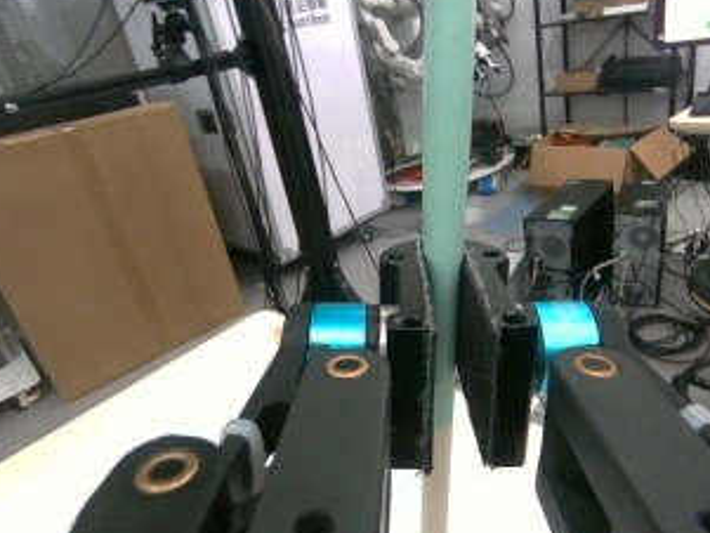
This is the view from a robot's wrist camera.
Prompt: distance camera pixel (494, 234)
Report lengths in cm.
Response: 241.4 cm

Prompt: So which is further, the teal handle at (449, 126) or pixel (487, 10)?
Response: pixel (487, 10)

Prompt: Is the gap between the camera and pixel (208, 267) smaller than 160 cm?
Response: no

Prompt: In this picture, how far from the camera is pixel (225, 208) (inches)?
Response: 98.1 in

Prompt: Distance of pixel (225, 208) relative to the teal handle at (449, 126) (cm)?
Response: 249.8 cm

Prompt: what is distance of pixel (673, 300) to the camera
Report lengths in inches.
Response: 64.5 in

